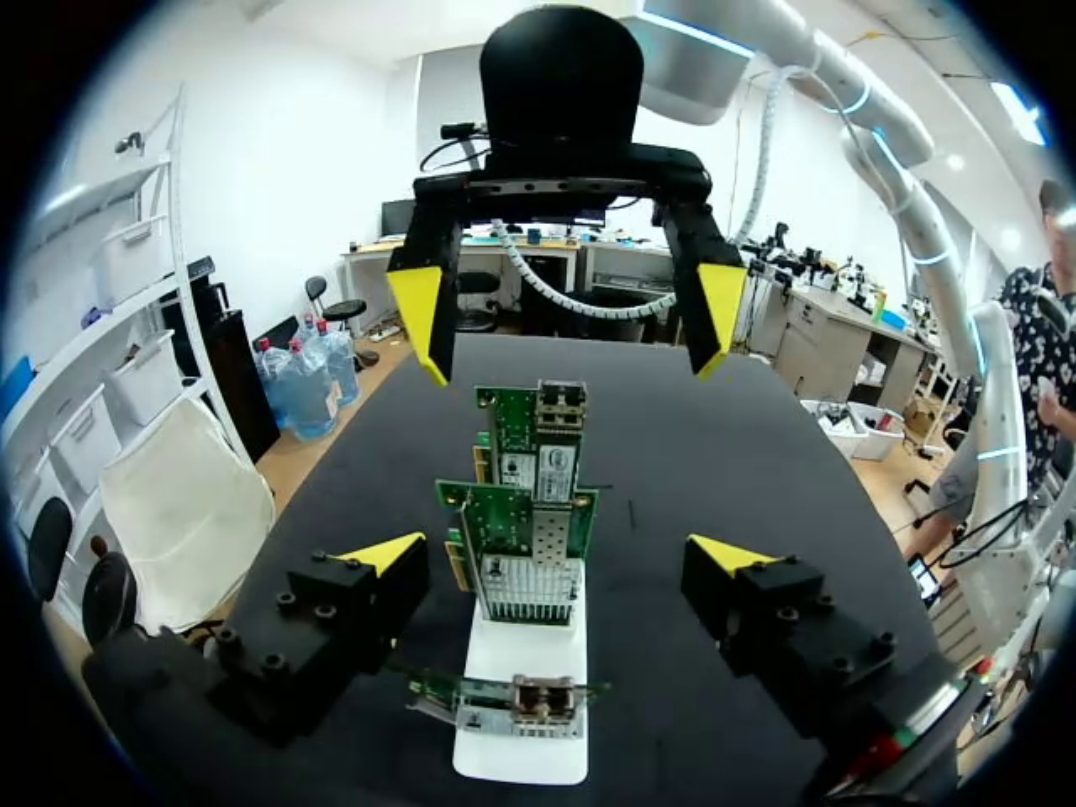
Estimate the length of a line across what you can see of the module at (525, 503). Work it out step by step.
Physical size ≈ 6.5 cm
Edge pixels: (443, 503), (596, 503)
Size in pixels = 596 - 443 = 153 px
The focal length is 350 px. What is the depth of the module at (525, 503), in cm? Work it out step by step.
Distance = focal length · physical size / size in pixels = 350 · 6.5 / 153 = 14.9 cm
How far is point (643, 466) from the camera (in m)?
0.369
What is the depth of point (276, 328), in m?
1.676
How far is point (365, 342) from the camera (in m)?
2.493
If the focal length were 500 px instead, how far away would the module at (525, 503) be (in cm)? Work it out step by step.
Distance = focal length · physical size / size in pixels = 500 · 6.5 / 153 = 21.2 cm
